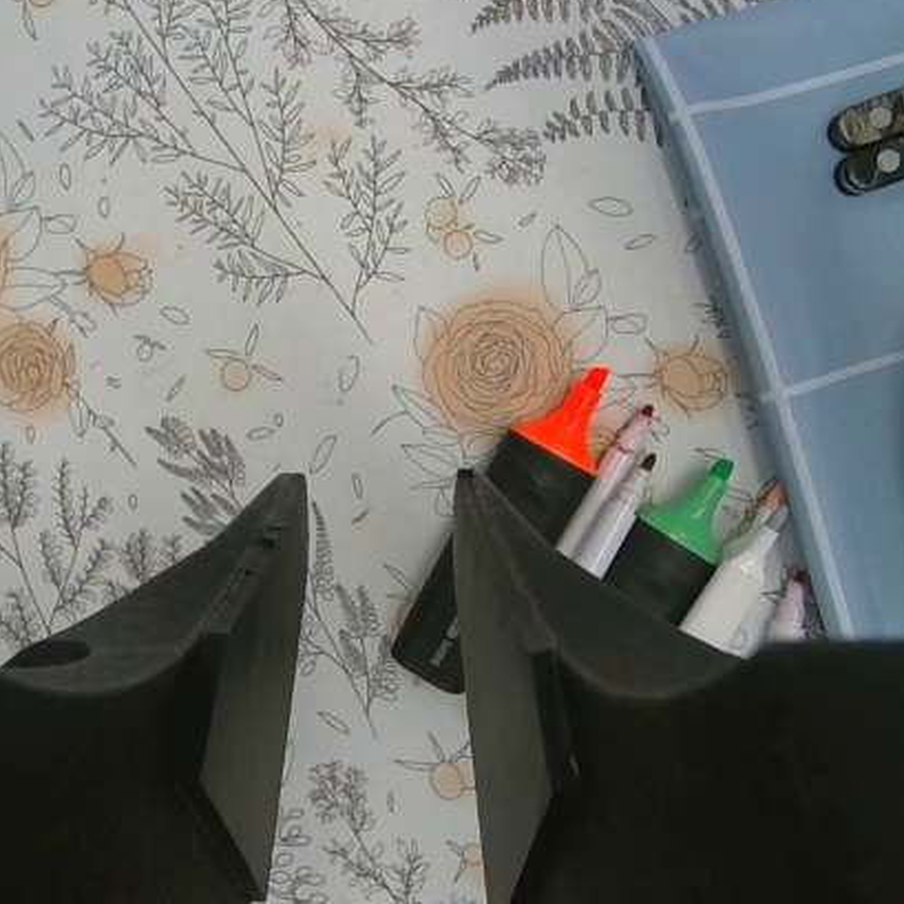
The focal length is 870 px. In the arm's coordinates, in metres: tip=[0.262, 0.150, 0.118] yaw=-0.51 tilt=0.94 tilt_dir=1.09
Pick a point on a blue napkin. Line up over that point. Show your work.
Blue napkin: pixel (852, 290)
Spot straight below the gripper: (398, 471)
Error right in the picture ≈ 0.128 m
Error up in the picture ≈ 0.051 m
Picture right, in the arm's axes = (cos(yaw), sin(yaw)) = (cos(-0.51), sin(-0.51)) = (0.873, -0.488)
Picture up, in the arm's axes = (-sin(yaw), cos(yaw)) = (0.488, 0.873)
Move = error right * picture right + error up * picture up = 0.128 * (0.873, -0.488) + 0.051 * (0.488, 0.873) = (0.137, -0.018) m
Target = tip + move = (0.262, 0.150) + (0.137, -0.018) = (0.399, 0.132) m
Length of the move = sqrt(0.137^2 + (-0.018)^2) = 0.138 m
Lined up to begin with (within 0.02 m)? 0.138 >= 0.02, so no
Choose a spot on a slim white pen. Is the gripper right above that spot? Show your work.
Slim white pen: pixel (619, 456)
Spot straight below the gripper: (398, 471)
Error right in the picture ≈ 0.063 m
Error up in the picture ≈ 0.004 m
Picture right, in the arm's axes = (cos(yaw), sin(yaw)) = (cos(-0.51), sin(-0.51)) = (0.873, -0.488)
Picture up, in the arm's axes = (-sin(yaw), cos(yaw)) = (0.488, 0.873)
Move = error right * picture right + error up * picture up = 0.063 * (0.873, -0.488) + 0.004 * (0.488, 0.873) = (0.057, -0.027) m
Target = tip + move = (0.262, 0.150) + (0.057, -0.027) = (0.319, 0.123) m
Length of the move = sqrt(0.057^2 + (-0.027)^2) = 0.063 m
Lined up (within 0.02 m)? 0.063 >= 0.02, so no
